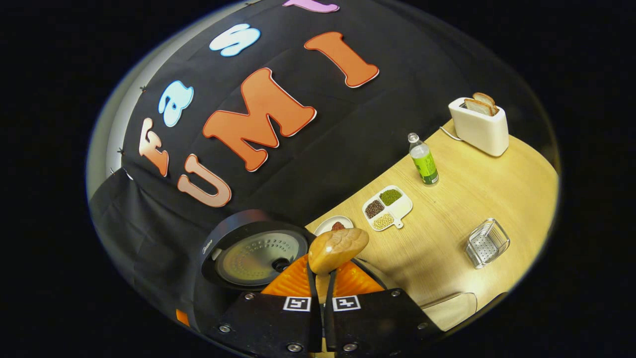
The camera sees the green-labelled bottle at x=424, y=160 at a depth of 15.0in.
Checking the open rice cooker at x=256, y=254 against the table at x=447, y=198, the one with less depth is the open rice cooker.
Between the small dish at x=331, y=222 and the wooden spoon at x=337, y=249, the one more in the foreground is the wooden spoon.
